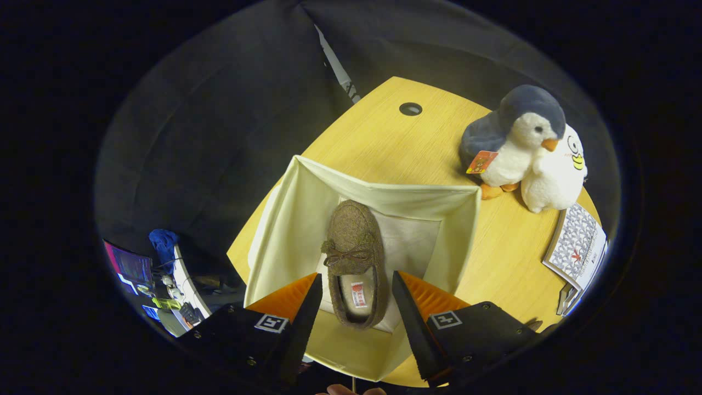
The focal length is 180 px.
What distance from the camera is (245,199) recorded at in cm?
76.1

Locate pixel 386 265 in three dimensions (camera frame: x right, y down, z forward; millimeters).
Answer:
(50, 116, 279)

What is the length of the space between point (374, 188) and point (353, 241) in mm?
119

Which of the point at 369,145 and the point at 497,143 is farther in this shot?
the point at 369,145

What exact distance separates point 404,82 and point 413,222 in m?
0.474

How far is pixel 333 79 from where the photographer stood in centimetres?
59.5

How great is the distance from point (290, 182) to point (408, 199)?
0.124m

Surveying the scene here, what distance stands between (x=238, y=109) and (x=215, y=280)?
3.938 ft

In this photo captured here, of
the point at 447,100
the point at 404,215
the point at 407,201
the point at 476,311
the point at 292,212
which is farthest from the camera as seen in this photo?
the point at 447,100

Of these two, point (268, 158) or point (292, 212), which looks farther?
point (268, 158)

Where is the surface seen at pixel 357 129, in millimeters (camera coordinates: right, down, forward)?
(2, -200, 385)

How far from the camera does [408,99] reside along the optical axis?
0.379m

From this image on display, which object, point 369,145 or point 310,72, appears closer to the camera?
point 369,145

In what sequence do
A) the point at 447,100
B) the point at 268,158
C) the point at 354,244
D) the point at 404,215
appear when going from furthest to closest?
the point at 268,158 → the point at 447,100 → the point at 404,215 → the point at 354,244

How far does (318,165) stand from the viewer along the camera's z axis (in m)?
0.167

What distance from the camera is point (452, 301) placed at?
0.086 m

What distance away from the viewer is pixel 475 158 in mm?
196

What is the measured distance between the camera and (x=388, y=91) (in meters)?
0.404

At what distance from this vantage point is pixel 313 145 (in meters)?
0.408

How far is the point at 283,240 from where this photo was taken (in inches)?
7.51

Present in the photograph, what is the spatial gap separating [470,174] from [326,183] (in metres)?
0.263

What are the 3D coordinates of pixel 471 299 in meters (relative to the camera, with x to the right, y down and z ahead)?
(0.200, 0.189, 0.223)

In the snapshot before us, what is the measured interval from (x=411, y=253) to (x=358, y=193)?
15.6 centimetres
